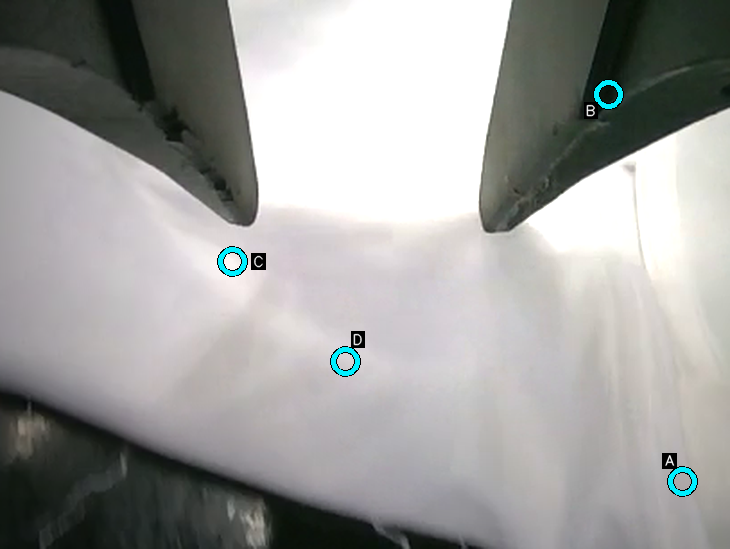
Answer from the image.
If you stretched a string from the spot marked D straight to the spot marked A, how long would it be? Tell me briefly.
Somewhere around 2.9 inches.
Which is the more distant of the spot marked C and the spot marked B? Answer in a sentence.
The spot marked C is farther.
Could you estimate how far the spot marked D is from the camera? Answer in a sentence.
Its depth is about 6.2 inches.
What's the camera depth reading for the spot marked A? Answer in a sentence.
It's about 5.5 inches away.
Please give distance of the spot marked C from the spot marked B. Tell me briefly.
Straight line: 4.5 inches.
